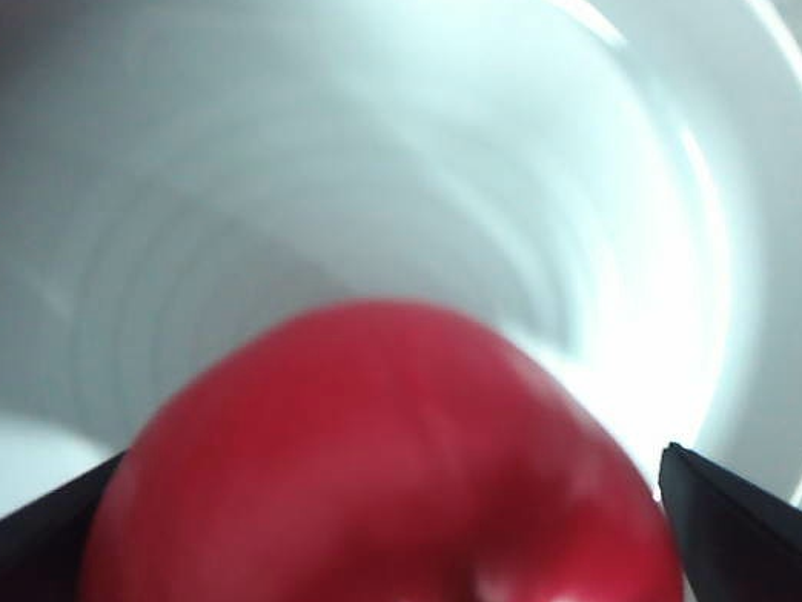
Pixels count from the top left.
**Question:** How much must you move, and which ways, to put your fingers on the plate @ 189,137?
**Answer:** left: 3.7 centimetres, then up: 5.5 centimetres, then forward: 1.4 centimetres

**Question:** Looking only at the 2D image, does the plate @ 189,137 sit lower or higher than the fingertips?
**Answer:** higher

